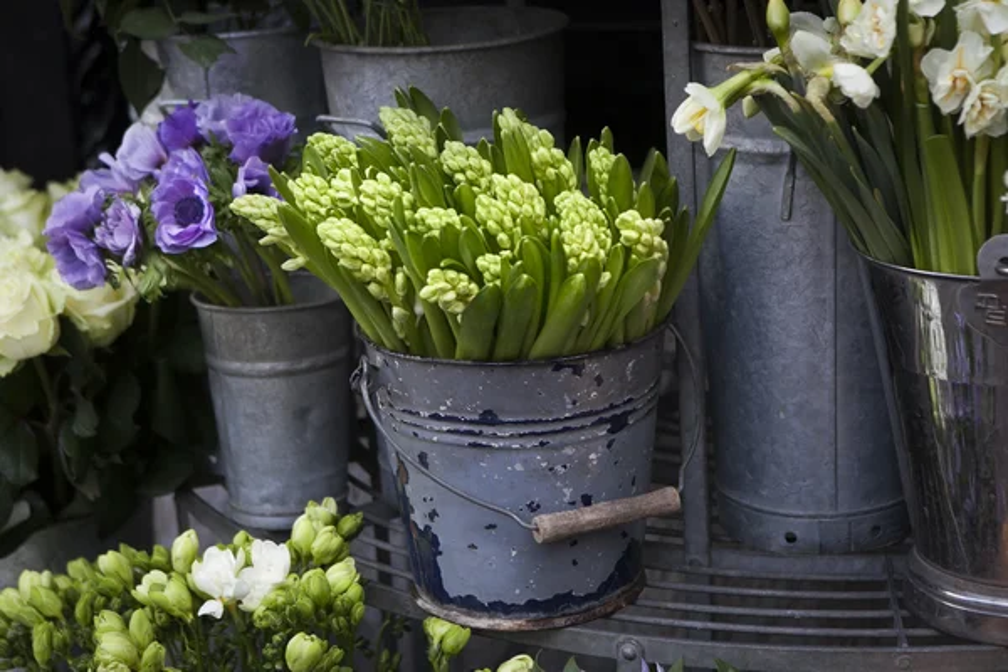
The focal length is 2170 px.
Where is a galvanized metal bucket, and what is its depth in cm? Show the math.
Location: (790, 358)
Edge pixels: (735, 51), (825, 550)
Apparent size = sqrt((825 - 735)^2 + (550 - 51)^2) = 507 px
Actual size: about 40.1 cm
Depth = focal length * actual size / apparent size = 2170 * 40.1 / 507 = 171.6 cm
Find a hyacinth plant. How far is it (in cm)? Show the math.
Location: (488, 237)
Edge pixels: (232, 207), (696, 257)
Apparent size = sqrt((696 - 232)^2 + (257 - 207)^2) = 467 px
Actual size: about 33.8 cm
Depth = focal length * actual size / apparent size = 2170 * 33.8 / 467 = 157.1 cm
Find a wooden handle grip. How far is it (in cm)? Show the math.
Location: (605, 514)
Edge pixels: (533, 531), (677, 498)
Apparent size = sqrt((677 - 533)^2 + (531 - 498)^2) = 148 px
Actual size: about 11.0 cm
Depth = focal length * actual size / apparent size = 2170 * 11.0 / 148 = 161.3 cm
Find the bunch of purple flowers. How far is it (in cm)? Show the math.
Location: (180, 205)
Edge pixels: (59, 269), (294, 131)
Apparent size = sqrt((294 - 59)^2 + (269 - 131)^2) = 273 px
Actual size: about 22.2 cm
Depth = focal length * actual size / apparent size = 2170 * 22.2 / 273 = 176.5 cm
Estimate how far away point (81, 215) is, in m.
1.76
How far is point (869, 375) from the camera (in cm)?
170.3
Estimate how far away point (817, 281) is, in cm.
168.2
